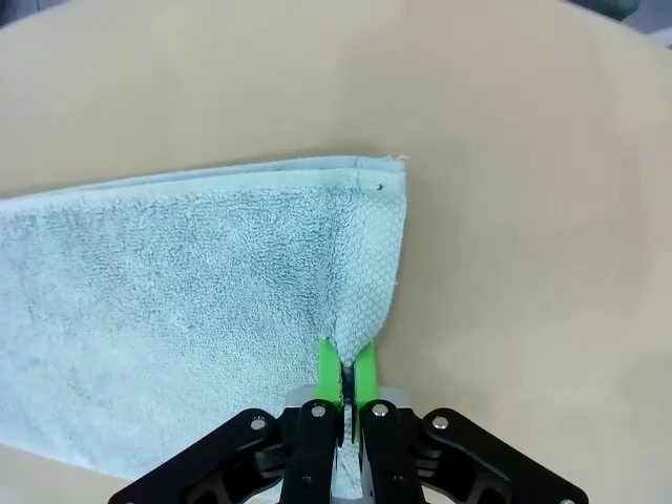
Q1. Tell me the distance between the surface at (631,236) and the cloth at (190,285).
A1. 213 millimeters

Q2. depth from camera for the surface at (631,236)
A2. 157 millimeters

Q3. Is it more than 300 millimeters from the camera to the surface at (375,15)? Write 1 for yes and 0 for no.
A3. 0

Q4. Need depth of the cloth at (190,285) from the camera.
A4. 144 millimeters

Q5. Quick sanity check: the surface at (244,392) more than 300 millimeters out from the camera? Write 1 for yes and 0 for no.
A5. 0

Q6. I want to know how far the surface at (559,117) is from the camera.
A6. 143 millimeters

